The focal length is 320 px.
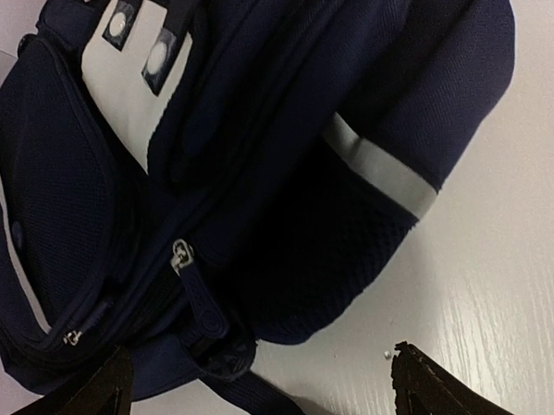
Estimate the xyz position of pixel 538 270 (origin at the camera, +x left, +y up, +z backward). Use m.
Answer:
(-0.124, -0.030, -0.111)

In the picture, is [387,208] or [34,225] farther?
[34,225]

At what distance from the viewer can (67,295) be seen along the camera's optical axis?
5.11 inches

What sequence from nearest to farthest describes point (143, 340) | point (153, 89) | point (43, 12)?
point (153, 89) < point (143, 340) < point (43, 12)

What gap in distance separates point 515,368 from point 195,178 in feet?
0.558

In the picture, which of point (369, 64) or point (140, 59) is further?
point (140, 59)

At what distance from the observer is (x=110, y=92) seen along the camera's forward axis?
13.4 cm

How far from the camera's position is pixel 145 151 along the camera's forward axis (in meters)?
0.115

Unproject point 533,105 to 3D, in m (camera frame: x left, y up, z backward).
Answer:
(-0.131, 0.051, -0.118)

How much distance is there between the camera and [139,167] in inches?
4.98

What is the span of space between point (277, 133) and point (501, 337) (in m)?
0.136

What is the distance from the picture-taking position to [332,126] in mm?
95

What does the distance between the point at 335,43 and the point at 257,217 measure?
6.3 cm

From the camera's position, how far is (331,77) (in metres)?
0.088

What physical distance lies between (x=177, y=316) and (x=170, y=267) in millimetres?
25

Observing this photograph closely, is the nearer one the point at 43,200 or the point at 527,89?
the point at 527,89

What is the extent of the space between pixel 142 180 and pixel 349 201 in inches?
3.35

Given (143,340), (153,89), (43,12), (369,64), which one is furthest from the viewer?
(43,12)

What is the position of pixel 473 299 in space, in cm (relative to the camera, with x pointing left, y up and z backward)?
(-9.0, -4.2, -12.2)

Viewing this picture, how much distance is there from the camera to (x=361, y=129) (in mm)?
89

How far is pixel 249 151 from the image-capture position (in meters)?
0.103

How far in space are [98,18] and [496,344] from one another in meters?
0.277

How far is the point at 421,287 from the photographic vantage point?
0.430 feet
